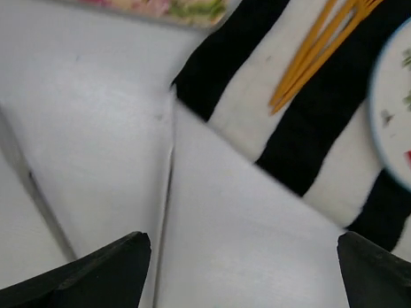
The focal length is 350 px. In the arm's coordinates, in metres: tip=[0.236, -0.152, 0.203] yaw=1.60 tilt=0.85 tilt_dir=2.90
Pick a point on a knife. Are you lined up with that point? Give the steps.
Knife: pixel (28, 174)
Spot straight below the gripper: (193, 203)
Gap right in the picture ≈ -0.139 m
Gap up in the picture ≈ 0.029 m
Picture right, in the arm's axes = (cos(yaw), sin(yaw)) = (cos(1.60), sin(1.60)) = (-0.029, 1.000)
Picture up, in the arm's axes = (-sin(yaw), cos(yaw)) = (-1.000, -0.029)
Move = gap right × picture right + gap up × picture up = -0.139 × (-0.029, 1.000) + 0.029 × (-1.000, -0.029) = (-0.025, -0.140) m
Target = tip + move = (0.236, -0.152) + (-0.025, -0.140) = (0.211, -0.292) m
Length of the move = √((-0.025)² + (-0.140)²) = 0.142 m
Lined up (within 0.02 m)? 0.142 ≥ 0.02, so no
